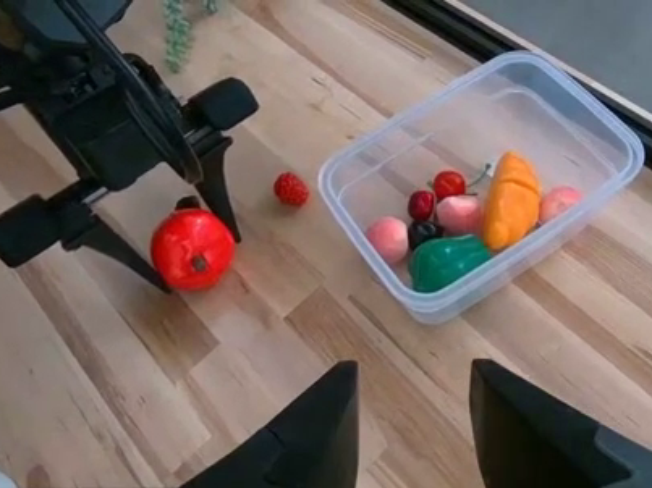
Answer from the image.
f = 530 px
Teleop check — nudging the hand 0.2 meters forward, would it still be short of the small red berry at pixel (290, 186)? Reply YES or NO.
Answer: YES
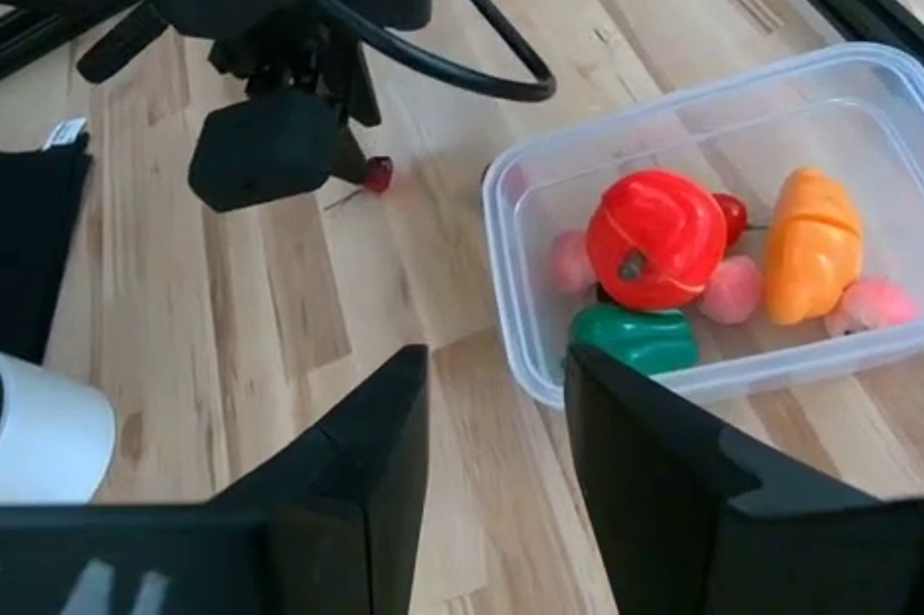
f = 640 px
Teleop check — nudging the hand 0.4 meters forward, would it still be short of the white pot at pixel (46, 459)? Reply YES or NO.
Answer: NO
